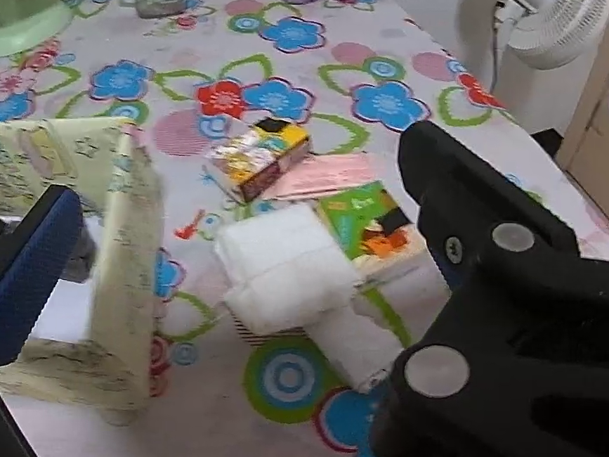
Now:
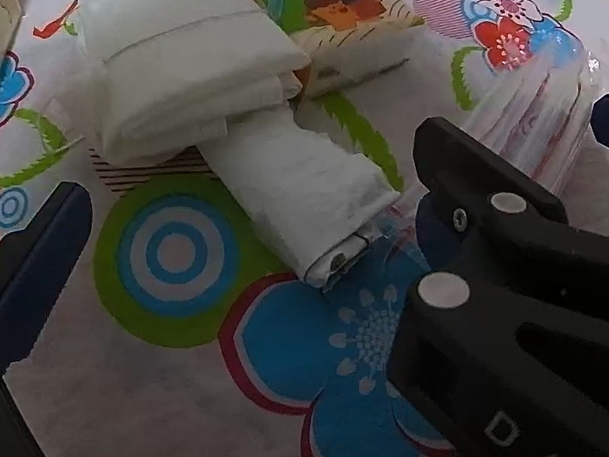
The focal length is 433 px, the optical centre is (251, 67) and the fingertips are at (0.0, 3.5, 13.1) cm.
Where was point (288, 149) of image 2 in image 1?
[351, 326]
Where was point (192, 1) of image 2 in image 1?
[296, 238]
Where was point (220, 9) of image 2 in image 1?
[312, 245]
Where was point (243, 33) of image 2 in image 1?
[326, 262]
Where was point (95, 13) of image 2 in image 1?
[233, 239]
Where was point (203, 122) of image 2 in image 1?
[307, 316]
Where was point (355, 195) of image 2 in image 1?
[385, 351]
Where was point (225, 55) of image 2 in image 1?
[317, 278]
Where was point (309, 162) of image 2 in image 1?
[361, 333]
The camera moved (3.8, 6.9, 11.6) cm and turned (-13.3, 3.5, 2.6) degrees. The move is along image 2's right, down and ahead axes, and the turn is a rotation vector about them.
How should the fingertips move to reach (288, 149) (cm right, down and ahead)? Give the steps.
In image 1: (351, 326)
Lens distortion: too large to triangulate
Depth by eye ≈ 12.8 cm
Right of the camera = (x - centre x) * depth / focal length = (288 - 251) * 12.8 / 433 = 1.1 cm
Down from the camera = (y - centre y) * depth / focal length = (149 - 67) * 12.8 / 433 = 2.4 cm
Offset = (right, down, depth) - fingertips = (1.1, 2.4, 12.8) - (0.0, 3.5, 13.1) = (1.1, -1.1, -0.3) cm
Would closing now pinch that exact spot? maybe
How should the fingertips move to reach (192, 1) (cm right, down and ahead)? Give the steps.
In image 1: (296, 238)
Lens distortion: too large to triangulate
Depth by eye ≈ 16.3 cm
Right of the camera = (x - centre x) * depth / focal length = (192 - 251) * 16.3 / 433 = -2.2 cm
Down from the camera = (y - centre y) * depth / focal length = (1 - 67) * 16.3 / 433 = -2.5 cm
Offset = (right, down, depth) - fingertips = (-2.2, -2.5, 16.3) - (0.0, 3.5, 13.1) = (-2.2, -6.0, 3.2) cm
Would closing now pinch that exact spot? no
